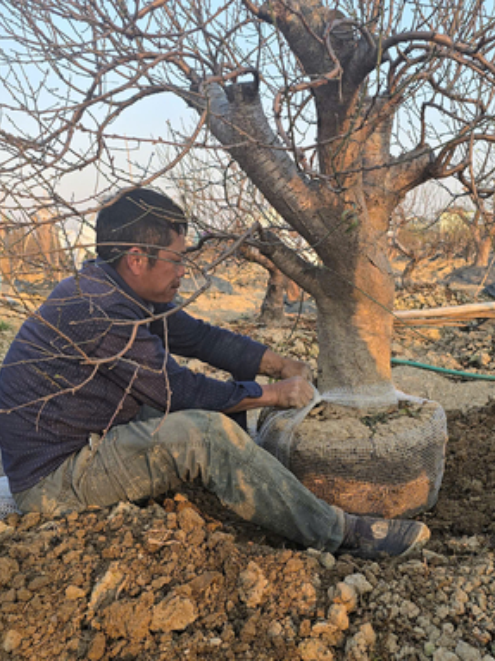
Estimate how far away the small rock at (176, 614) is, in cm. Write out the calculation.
Edge pixels: (152, 614), (196, 614)
Physical size: about 11.8 cm
Apparent size = 196 - 152 = 44 px
Focal length: about 610 px
Depth = focal length * physical size / apparent size = 610 * 11.8 / 44 = 163.6 cm
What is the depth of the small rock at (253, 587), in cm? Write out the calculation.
Edge pixels: (252, 560), (252, 608)
Physical size: about 13.3 cm
Apparent size = 608 - 560 = 48 px
Depth = focal length * physical size / apparent size = 610 * 13.3 / 48 = 169.0 cm
